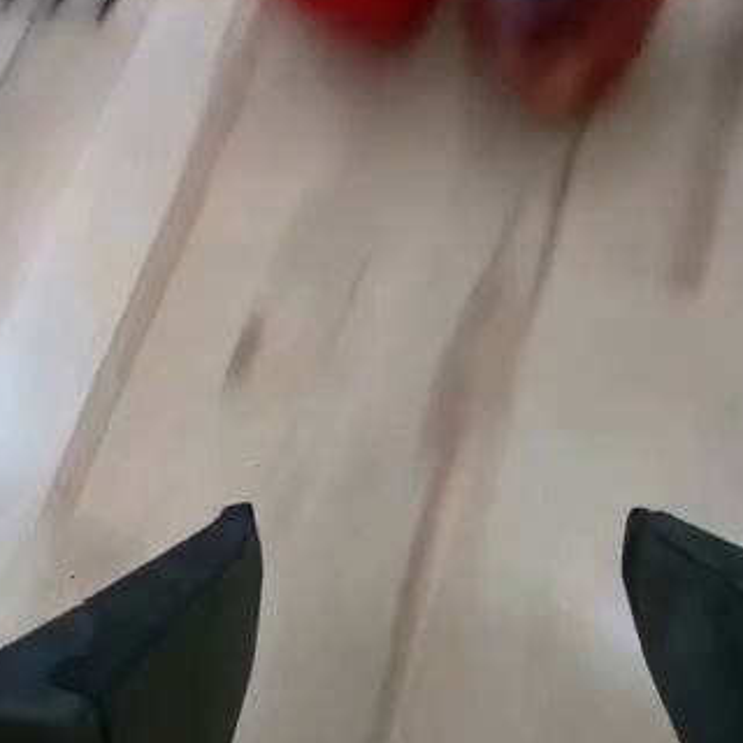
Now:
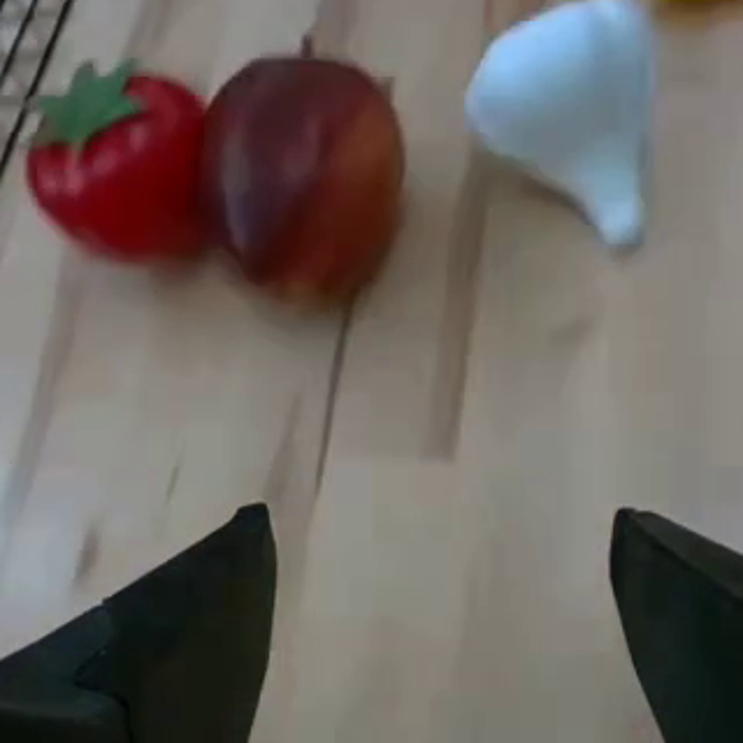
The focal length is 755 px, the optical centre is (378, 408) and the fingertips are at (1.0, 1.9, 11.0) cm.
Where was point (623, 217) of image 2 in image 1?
out of view
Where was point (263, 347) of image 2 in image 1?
[477, 150]
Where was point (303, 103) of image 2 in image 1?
out of view
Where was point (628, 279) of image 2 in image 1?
out of view
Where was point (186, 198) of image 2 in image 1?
out of view
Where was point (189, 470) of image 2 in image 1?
[380, 264]
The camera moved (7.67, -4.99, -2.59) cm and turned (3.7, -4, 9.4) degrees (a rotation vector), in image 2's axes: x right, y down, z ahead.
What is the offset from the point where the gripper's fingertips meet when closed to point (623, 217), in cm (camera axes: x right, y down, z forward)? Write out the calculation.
Match in image 1: out of view, so can't triangulate
Depth by eye ≈ 23.0 cm
Right of the camera = (x - centre x) × depth / focal length = (623 - 378) × 23.0 / 755 = 7.5 cm
Down from the camera = (y - centre y) × depth / focal length = (217 - 408) × 23.0 / 755 = -5.8 cm
From the fingertips = (right, down, depth) - fingertips = (7.5, -5.8, 23.0) - (1.0, 1.9, 11.0) = (6.5, -7.7, 12.0) cm
Is that point where the fingertips would close? no
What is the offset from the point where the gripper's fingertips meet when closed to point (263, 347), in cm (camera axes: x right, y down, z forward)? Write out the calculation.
Match in image 1: (477, 150)
Lens distortion: small
Without the rotation = (477, 150) rotated by (-3.7, 4, -9.4) degrees = (489, 184)
Disparity in x = 489 - 263 = 226 px
Pixels from centre = 489 - 378 = 111 px
Depth = (focal length × move right - pixels from centre × move ahead) / disparity = (755 × 7.67 - 111 × (-2.59)) / 226 = (5790.85 - (-287.49)) / 226 = 6078.34 / 226 = 26.9 cm
Right of the camera = (x - centre x) × depth / focal length = (263 - 378) × 26.9 / 755 = -4.1 cm
Down from the camera = (y - centre y) × depth / focal length = (347 - 408) × 26.9 / 755 = -2.2 cm
From the fingertips = (right, down, depth) - fingertips = (-4.1, -2.2, 26.9) - (1.0, 1.9, 11.0) = (-5.1, -4.1, 15.9) cm
Is that point where the fingertips would close? no
